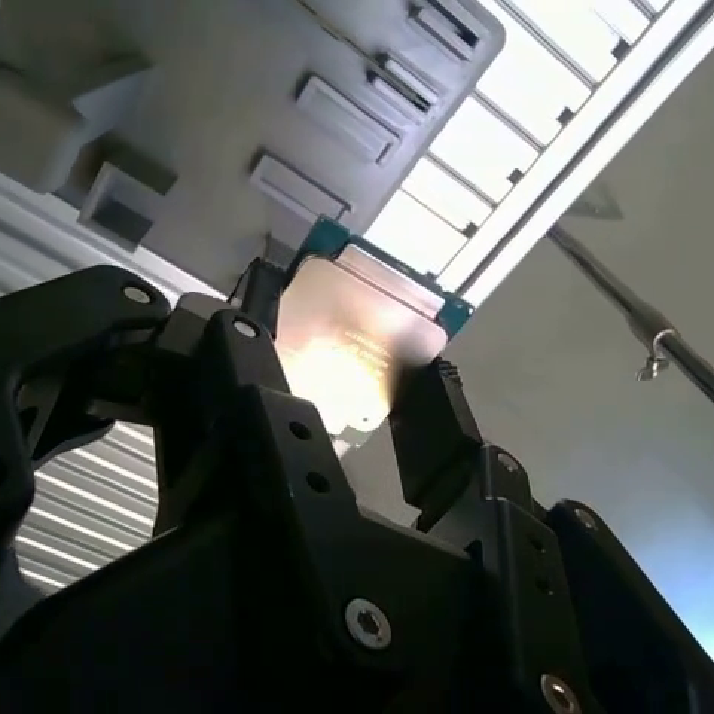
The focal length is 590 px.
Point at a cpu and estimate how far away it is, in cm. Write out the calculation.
Position in the image: (353, 335)
Edges: (288, 278), (399, 368)
Apparent size = √((399 − 288)² + (368 − 278)²) = 143 px
Physical size ≈ 3.6 cm
Depth = focal length × physical size ÷ apparent size = 590 × 3.6 ÷ 143 = 14.9 cm
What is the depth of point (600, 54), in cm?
31.0
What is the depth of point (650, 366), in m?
0.520
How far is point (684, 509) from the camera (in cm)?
169.9
